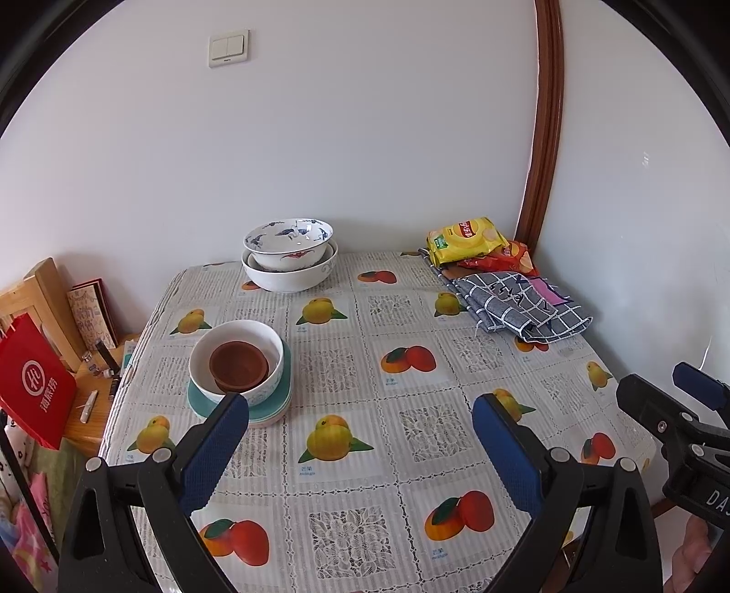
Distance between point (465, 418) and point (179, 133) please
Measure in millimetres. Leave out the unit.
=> 781
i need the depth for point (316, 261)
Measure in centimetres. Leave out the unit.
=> 52.9
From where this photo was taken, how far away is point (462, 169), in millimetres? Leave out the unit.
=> 619
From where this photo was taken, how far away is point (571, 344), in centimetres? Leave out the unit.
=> 45.3
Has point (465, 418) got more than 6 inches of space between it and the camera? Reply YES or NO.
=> YES
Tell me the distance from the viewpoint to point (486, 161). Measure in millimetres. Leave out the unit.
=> 612
